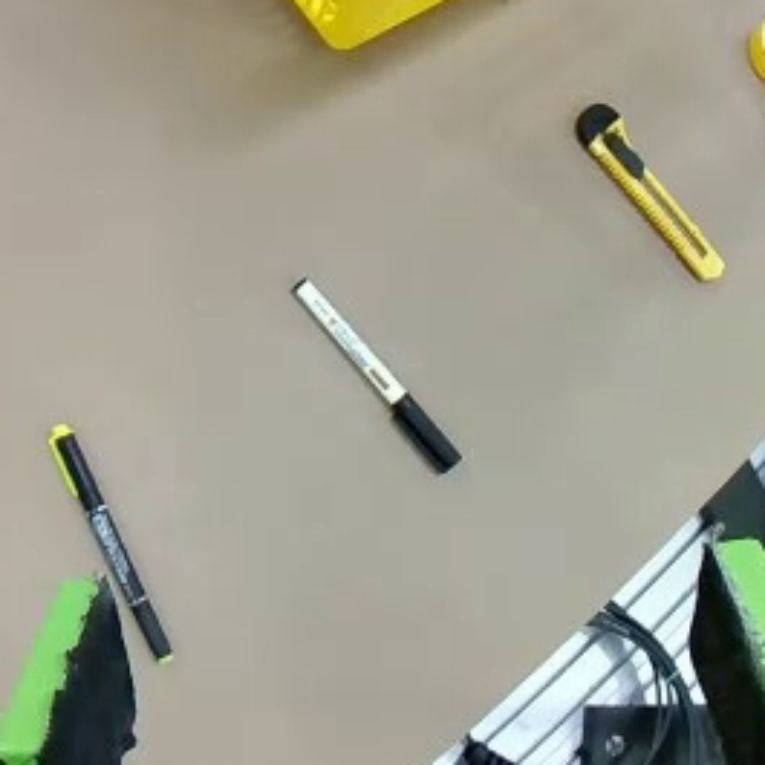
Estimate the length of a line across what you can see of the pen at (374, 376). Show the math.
Real size ≈ 13.5 cm
Edges: (298, 287), (452, 467)
Apparent size = √((452 - 298)² + (467 - 287)²) = 237 px
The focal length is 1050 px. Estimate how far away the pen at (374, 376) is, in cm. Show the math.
Distance from the camera = focal length × real size / apparent size = 1050 × 13.5 / 237 = 59.8 cm
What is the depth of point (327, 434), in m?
0.58
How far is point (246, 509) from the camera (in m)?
0.55
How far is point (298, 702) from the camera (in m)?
0.53
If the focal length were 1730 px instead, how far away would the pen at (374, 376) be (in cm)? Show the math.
Distance from the camera = focal length × real size / apparent size = 1730 × 13.5 / 237 = 98.5 cm
